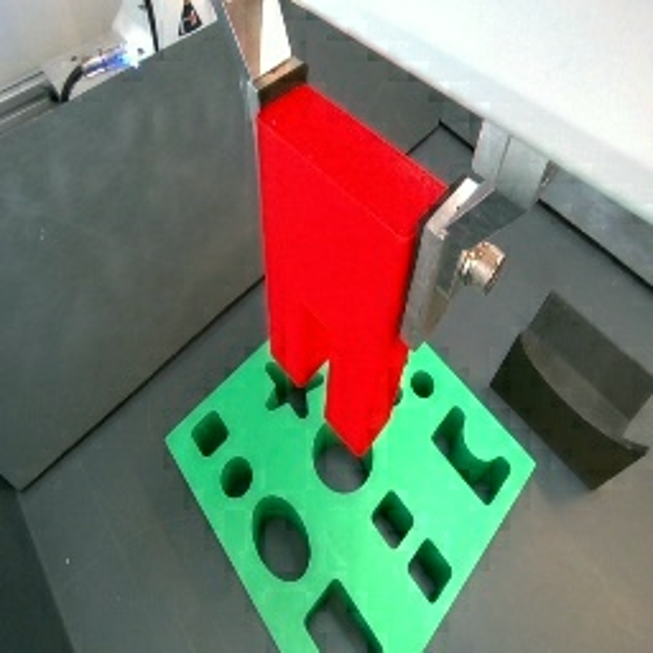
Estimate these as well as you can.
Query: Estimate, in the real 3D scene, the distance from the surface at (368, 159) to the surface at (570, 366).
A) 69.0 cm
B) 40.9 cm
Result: B)
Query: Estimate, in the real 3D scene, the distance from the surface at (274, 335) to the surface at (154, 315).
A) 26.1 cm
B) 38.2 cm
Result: A)
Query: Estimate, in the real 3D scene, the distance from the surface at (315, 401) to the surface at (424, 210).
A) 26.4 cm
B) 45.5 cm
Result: A)
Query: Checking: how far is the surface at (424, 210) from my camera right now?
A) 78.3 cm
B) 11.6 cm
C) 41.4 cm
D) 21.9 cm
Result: B)
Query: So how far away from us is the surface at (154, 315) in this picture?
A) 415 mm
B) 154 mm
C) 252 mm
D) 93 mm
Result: A)
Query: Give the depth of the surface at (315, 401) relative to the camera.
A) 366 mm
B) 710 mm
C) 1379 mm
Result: A)
